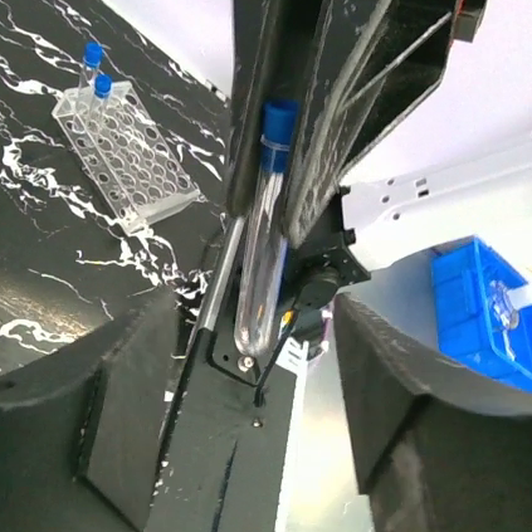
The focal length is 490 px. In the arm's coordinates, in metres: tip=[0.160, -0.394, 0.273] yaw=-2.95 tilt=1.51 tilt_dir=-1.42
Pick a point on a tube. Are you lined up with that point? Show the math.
Tube: pixel (264, 254)
Going straight down, the gripper lands at: (3, 451)
Gap right in the picture ≈ -0.005 m, after correcting for the viewing angle (in raw pixels, the point is right of the landing spot)
Gap up in the picture ≈ 0.010 m
Picture right, in the arm's axes = (cos(yaw), sin(yaw)) = (cos(-2.95), sin(-2.95)) = (-0.982, -0.190)
Picture up, in the arm's axes = (-sin(yaw), cos(yaw)) = (0.190, -0.982)
Move = gap right × picture right + gap up × picture up = -0.005 × (-0.982, -0.190) + 0.010 × (0.190, -0.982) = (0.007, -0.009) m
New position = tip + move = (0.160, -0.394) + (0.007, -0.009) = (0.167, -0.403) m
Length of the move = √(0.007² + (-0.009)²) = 0.011 m
Lined up (within 0.02 m)? 0.011 < 0.02, so yes
